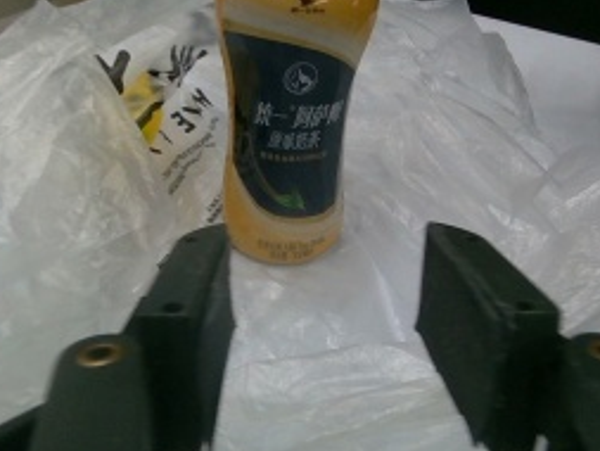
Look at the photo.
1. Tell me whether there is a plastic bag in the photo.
Yes, there is crumpled, translucent plastic bag material in the photo.
2. From the camera's point of view, which is nearer: the point at (x=150, y=77) or the point at (x=404, y=388)?
The point at (x=404, y=388)
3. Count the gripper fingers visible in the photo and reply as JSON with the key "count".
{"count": 2}
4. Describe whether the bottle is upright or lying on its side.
Standing upright
5. Range to the bottle at pixel (x=285, y=100)? Round it.
20 cm
